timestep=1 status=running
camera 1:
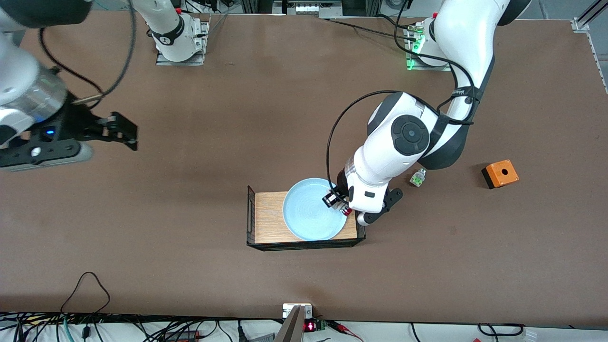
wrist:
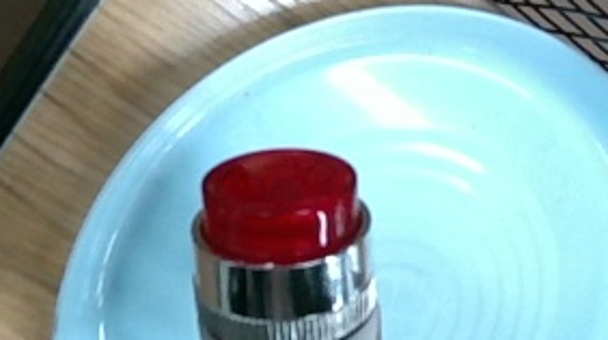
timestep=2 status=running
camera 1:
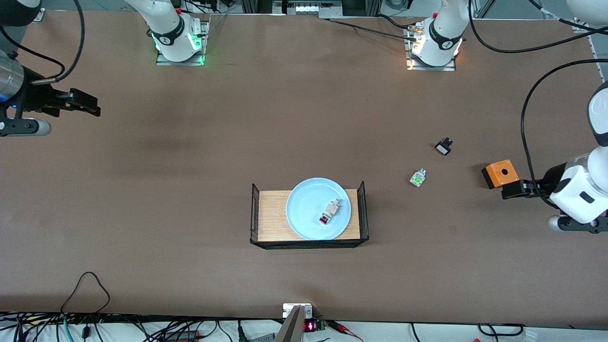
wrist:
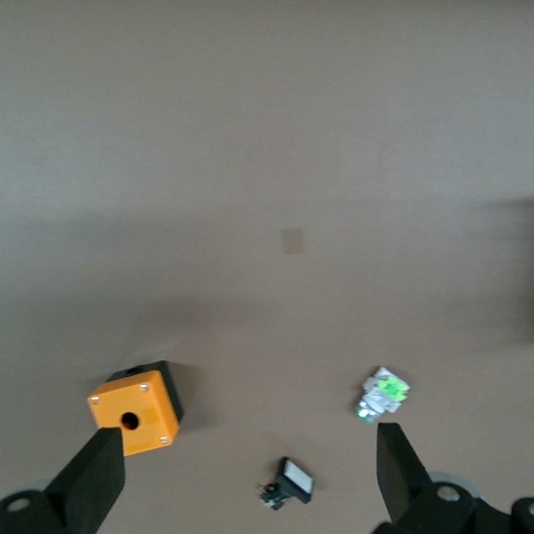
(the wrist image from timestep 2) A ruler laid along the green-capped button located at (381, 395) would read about 0.068 meters.
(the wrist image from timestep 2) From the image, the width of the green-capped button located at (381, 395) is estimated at 0.047 meters.
